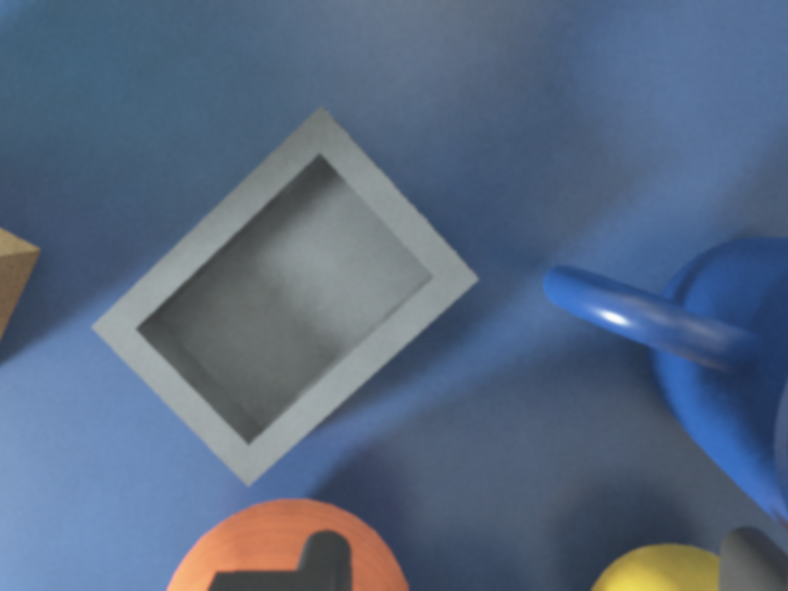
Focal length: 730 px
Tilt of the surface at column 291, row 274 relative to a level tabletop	0°
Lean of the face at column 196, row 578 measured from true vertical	26°
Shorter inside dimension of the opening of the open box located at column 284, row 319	46 mm
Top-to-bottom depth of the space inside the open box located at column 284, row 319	17 mm
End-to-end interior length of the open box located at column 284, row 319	72 mm
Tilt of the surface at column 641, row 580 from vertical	11°
